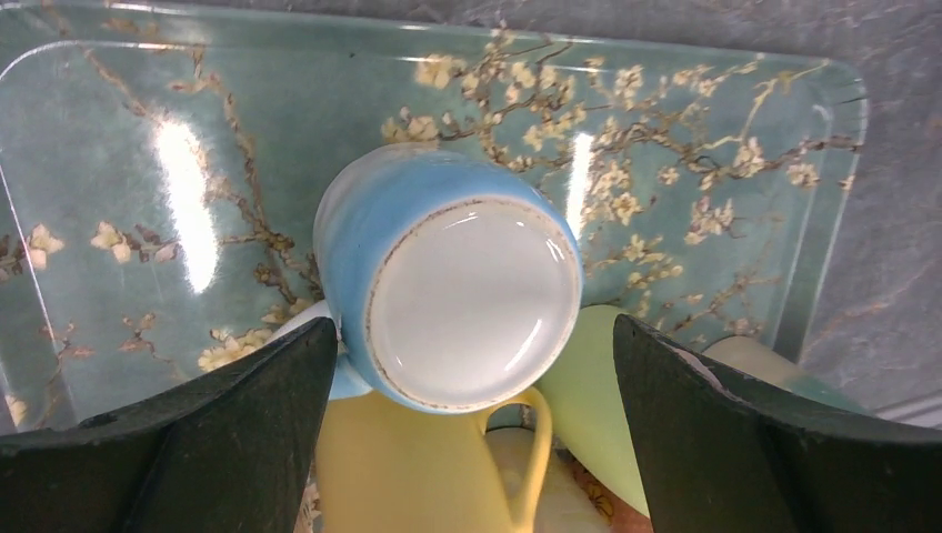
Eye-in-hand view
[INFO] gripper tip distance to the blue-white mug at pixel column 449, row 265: 27 millimetres
